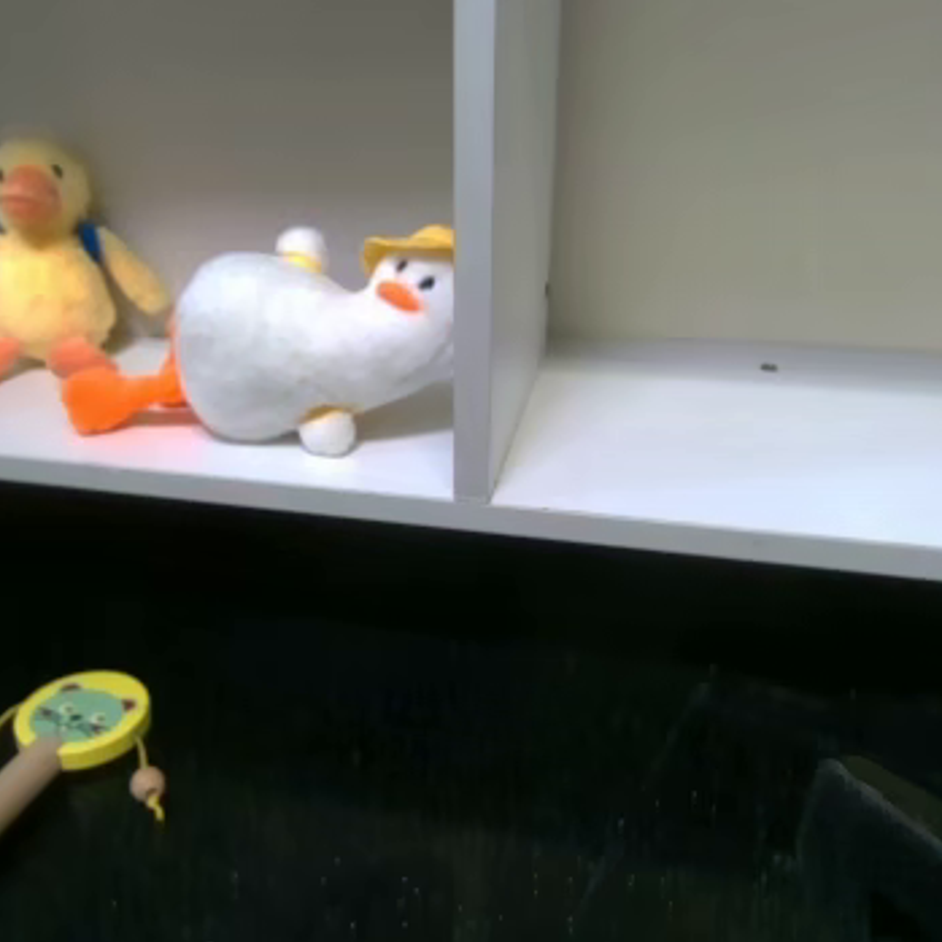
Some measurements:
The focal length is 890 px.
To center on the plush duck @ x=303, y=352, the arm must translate left.
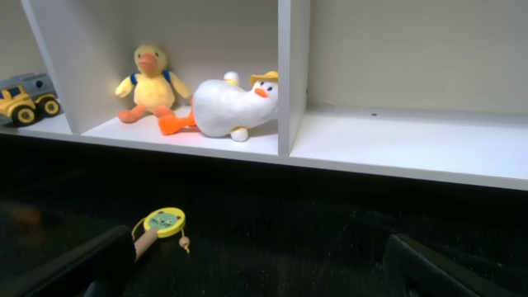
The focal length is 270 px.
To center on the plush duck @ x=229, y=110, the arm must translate left.
